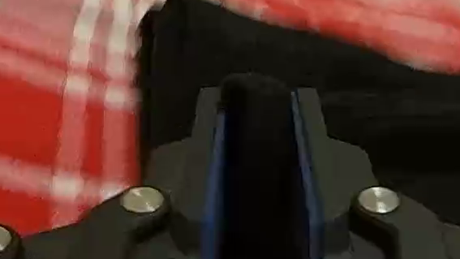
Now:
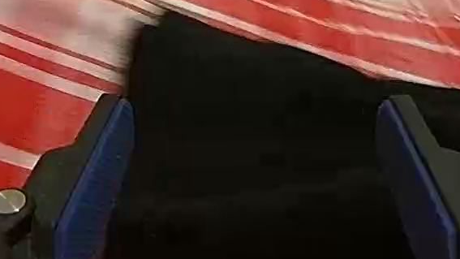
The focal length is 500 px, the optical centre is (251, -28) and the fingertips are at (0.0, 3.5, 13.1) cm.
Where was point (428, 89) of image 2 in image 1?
[437, 75]
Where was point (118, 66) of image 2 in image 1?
[131, 60]
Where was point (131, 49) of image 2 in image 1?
[141, 40]
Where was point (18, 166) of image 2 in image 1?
[34, 184]
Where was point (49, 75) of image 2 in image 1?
[56, 73]
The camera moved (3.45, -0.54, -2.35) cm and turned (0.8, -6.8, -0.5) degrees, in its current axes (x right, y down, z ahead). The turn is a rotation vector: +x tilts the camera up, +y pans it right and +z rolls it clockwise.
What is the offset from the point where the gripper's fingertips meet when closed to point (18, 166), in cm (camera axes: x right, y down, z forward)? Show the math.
In image 1: (34, 184)
Lens distortion: too large to triangulate
Estimated depth ≈ 14.4 cm
Right of the camera ≈ -7.8 cm
Down from the camera ≈ 6.4 cm
From the fingertips = (right, down, depth) − fingertips = (-7.8, 6.4, 14.4) − (0.0, 3.5, 13.1) = (-7.8, 2.9, 1.3) cm
If I closed now, would that point be between the fingertips? no
